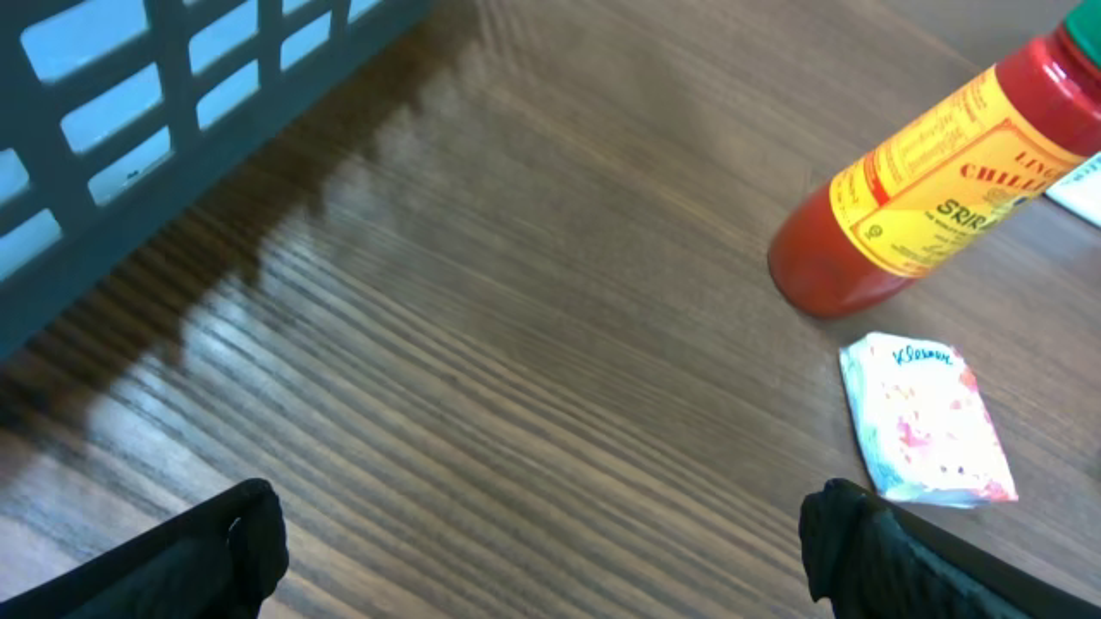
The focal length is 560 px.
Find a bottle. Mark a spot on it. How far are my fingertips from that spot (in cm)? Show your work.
Where the fingertips would meet: at (547, 508), depth ≈ 9.5 cm
Bottle: at (988, 148), depth ≈ 19.6 cm
Ahead = object depth − fingertip depth = 19.6 − 9.5 = 10.1 cm
Right of the fingertips ≈ 15.5 cm
Down from the fingertips ≈ -9.1 cm
Total distance = √(ahead² + right² + down²) = √(10.1² + 15.5² + (-9.1)²) = 20.6 cm
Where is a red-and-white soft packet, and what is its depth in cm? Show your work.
Position in the image: (934, 456)
Edge pixels: (894, 335), (950, 505)
Size in pixels = √((950 − 894)² + (505 − 335)²) = 179 px
Physical size ≈ 7.6 cm
Depth = focal length × physical size / size in pixels = 560 × 7.6 / 179 = 23.8 cm
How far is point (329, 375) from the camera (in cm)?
19.3
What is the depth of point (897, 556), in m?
0.074
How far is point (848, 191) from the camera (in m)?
0.241
